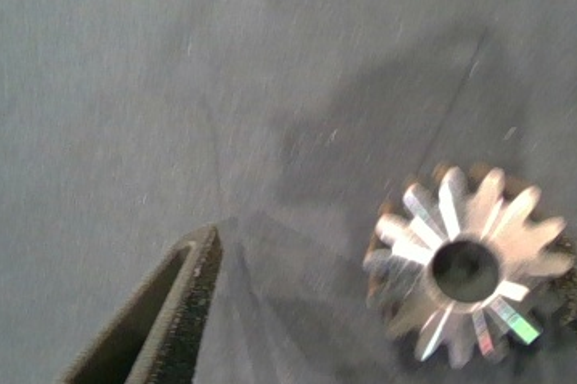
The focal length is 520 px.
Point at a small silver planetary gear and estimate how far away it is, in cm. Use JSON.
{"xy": [460, 259], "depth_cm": 11.9}
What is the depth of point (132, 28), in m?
0.128
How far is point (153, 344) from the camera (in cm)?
8.5
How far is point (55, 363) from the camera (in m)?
0.151
